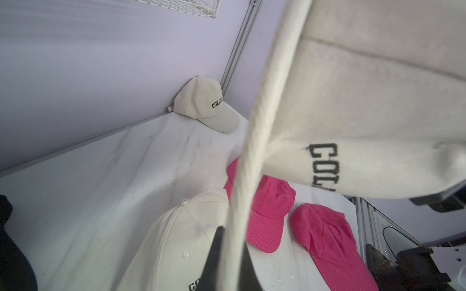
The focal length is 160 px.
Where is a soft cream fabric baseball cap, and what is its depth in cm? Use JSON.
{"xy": [199, 103], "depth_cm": 56.8}
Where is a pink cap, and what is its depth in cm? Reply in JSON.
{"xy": [321, 226], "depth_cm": 43.0}
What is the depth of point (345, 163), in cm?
8.8
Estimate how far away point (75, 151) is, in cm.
34.8
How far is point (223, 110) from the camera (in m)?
0.651
